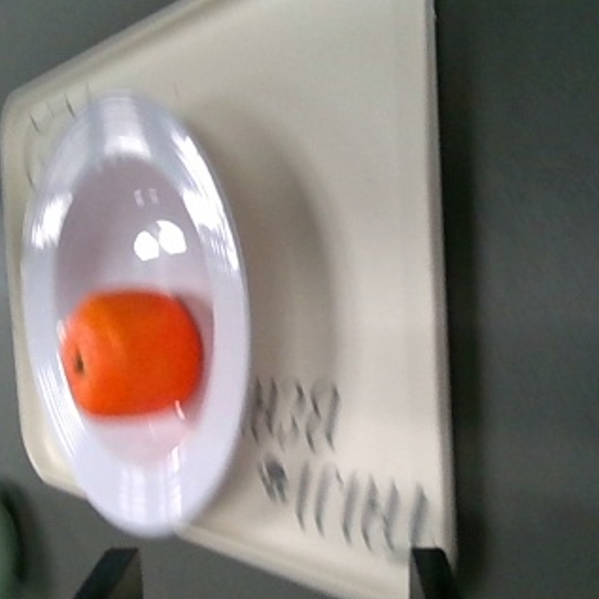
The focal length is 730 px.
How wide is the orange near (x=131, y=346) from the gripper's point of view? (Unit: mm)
To grasp the orange near (x=131, y=346), the gripper must open about 67mm.

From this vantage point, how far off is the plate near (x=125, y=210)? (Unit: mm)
The range from the camera to the plate near (x=125, y=210) is 423mm.

